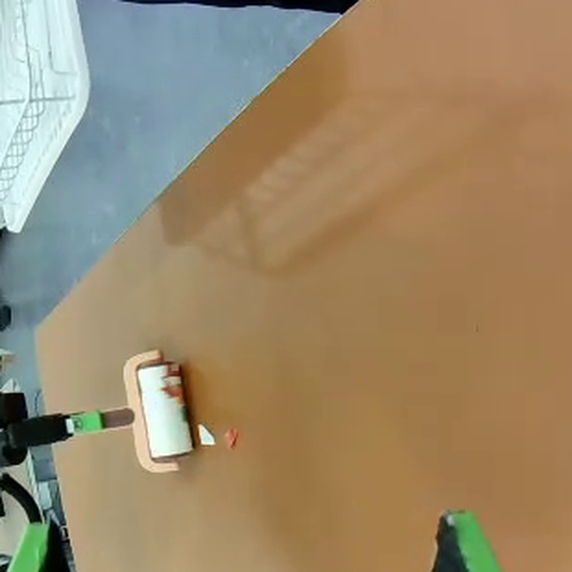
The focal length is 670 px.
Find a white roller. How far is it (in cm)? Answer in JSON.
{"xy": [159, 381], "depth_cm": 75.3}
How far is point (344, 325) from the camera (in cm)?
54.5
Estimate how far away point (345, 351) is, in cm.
54.7
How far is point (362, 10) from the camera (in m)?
0.488
